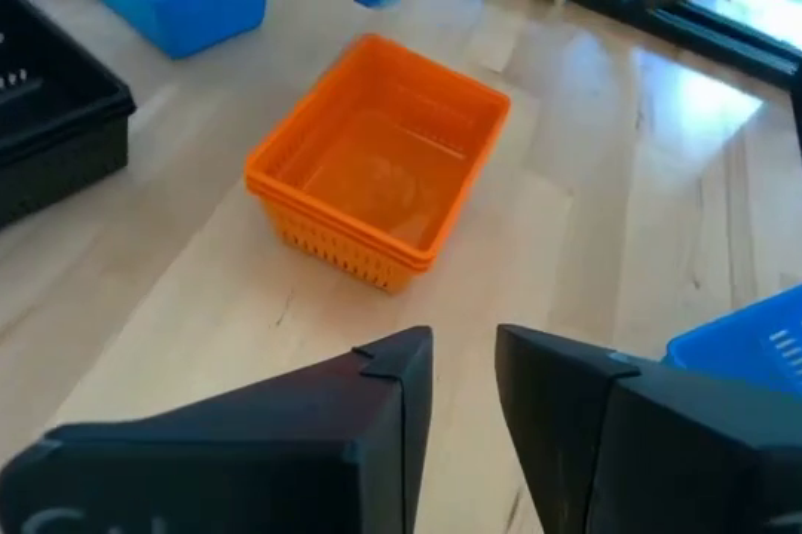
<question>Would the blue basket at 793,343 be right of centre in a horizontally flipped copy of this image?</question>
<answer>No</answer>
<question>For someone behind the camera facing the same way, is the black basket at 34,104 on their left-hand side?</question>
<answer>Yes</answer>
